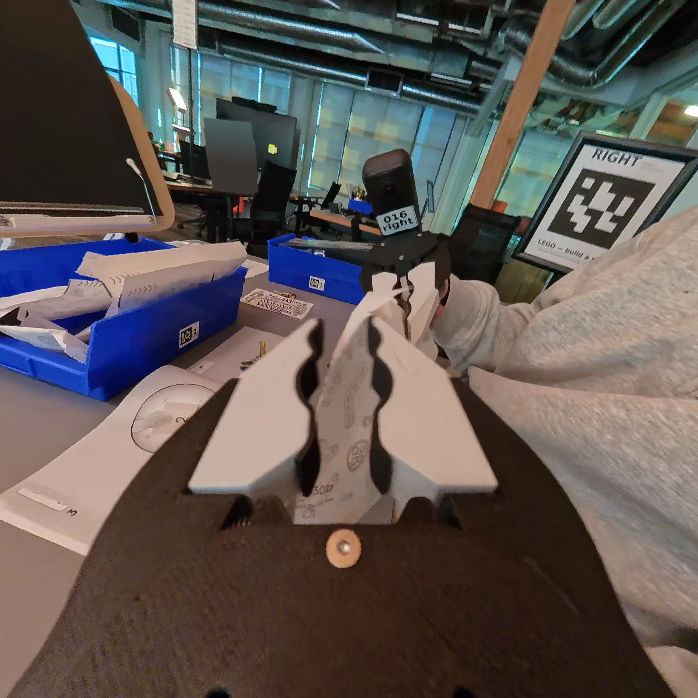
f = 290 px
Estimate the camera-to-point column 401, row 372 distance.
9.8cm.
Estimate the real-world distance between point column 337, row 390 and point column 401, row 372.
6.4cm.
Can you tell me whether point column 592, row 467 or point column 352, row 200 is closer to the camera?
Point column 592, row 467.
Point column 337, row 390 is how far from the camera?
15.6cm.
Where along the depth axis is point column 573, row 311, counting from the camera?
30.7cm.
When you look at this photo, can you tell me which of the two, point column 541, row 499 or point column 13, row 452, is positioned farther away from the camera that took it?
Point column 13, row 452.
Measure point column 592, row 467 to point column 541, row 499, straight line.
20.9cm.
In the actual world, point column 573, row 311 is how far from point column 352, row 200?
265.7cm.
